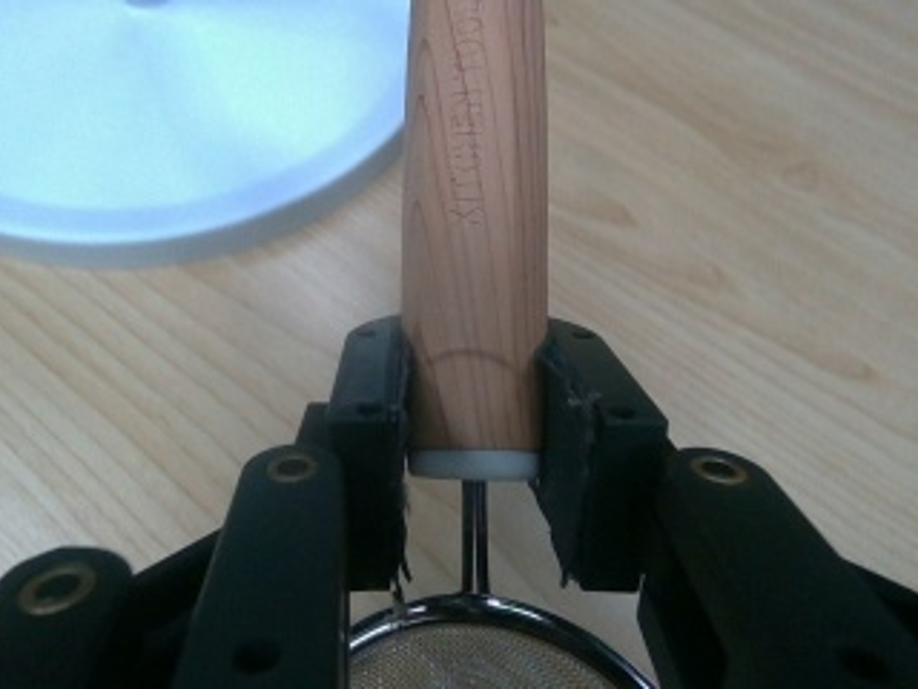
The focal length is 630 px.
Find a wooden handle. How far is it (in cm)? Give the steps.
Location: (477, 90)
Opposite edges: (405, 225), (543, 225)
Apparent size = 543 − 405 = 138 px
Real size ≈ 2.2 cm
Depth = focal length × real size ÷ apparent size = 630 × 2.2 ÷ 138 = 10.0 cm
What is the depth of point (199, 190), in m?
0.180
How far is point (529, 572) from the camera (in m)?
0.153
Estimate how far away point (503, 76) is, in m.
0.095
